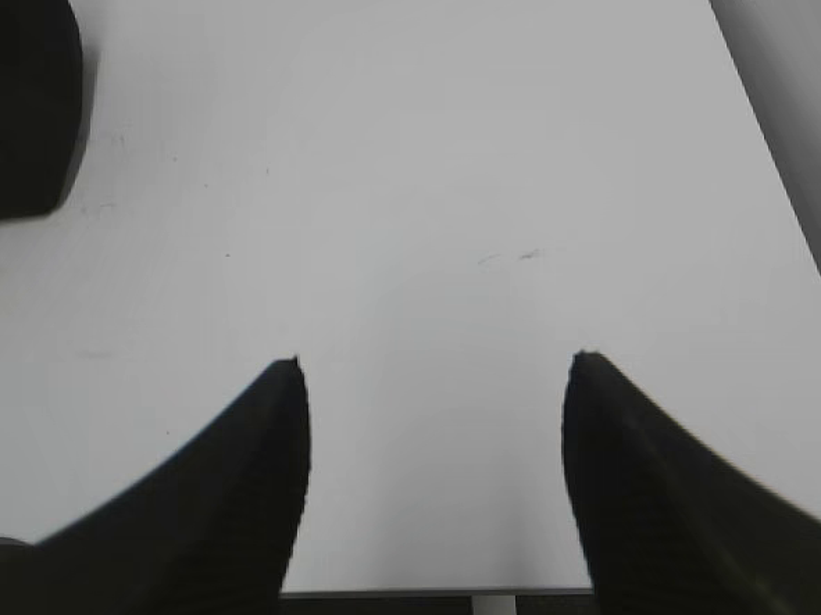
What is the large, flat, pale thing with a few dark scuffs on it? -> A white tabletop or similar surface
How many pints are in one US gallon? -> Eight pints
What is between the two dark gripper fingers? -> Bare white surface
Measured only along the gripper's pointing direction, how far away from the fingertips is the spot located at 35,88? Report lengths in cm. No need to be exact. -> ~28 cm
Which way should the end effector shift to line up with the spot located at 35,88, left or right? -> left
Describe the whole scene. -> A mostly empty white or light grey surface with a few small dark marks fills the view. Two dark gripper fingers reach in from the bottom corners, and part of a black object shows at the upper left.
